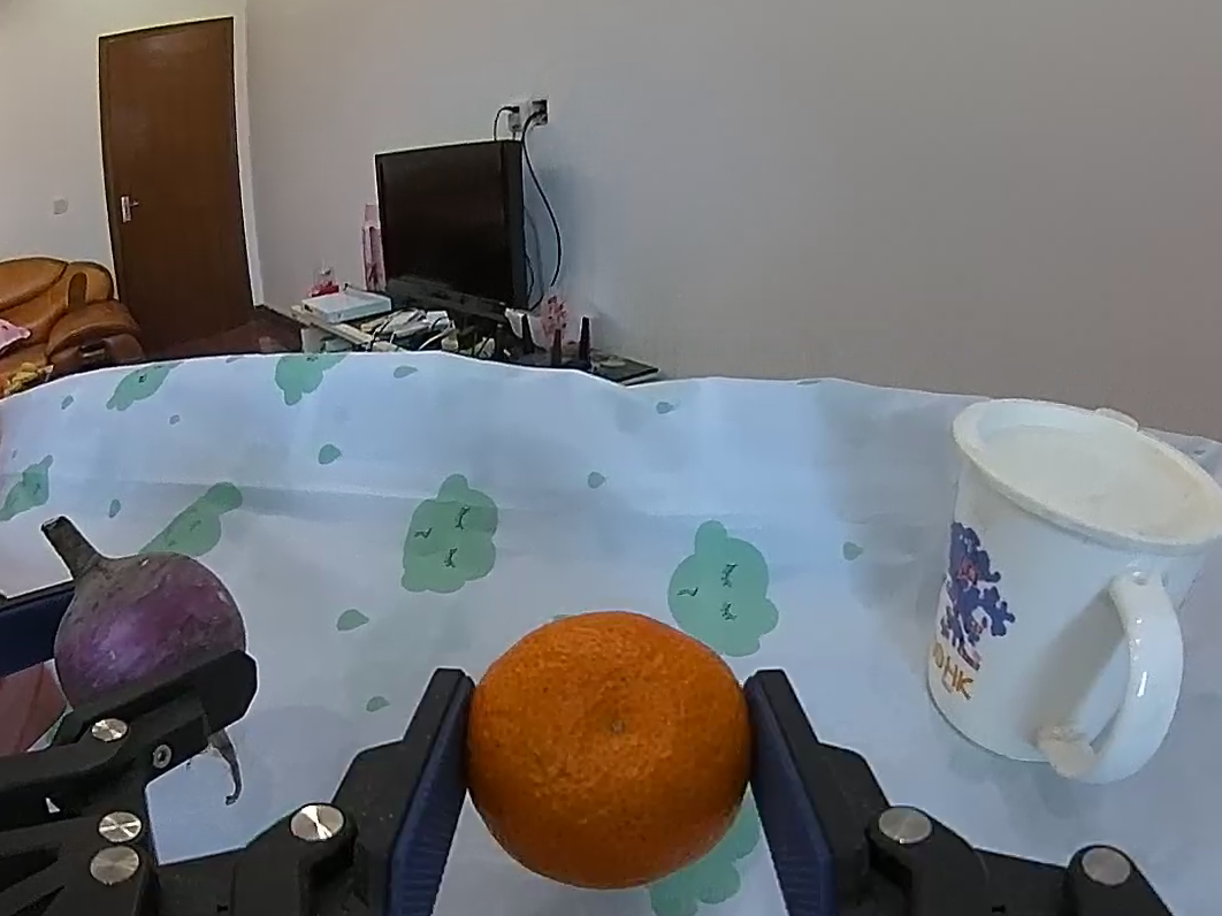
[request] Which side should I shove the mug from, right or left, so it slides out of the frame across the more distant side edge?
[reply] Right
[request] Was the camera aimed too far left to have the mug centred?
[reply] Yes
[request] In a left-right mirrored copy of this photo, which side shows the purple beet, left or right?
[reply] Right
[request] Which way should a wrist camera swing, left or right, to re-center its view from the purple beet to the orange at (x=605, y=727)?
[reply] Right
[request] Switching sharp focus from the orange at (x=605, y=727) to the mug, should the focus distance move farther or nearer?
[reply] Farther
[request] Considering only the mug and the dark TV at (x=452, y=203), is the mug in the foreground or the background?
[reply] The foreground
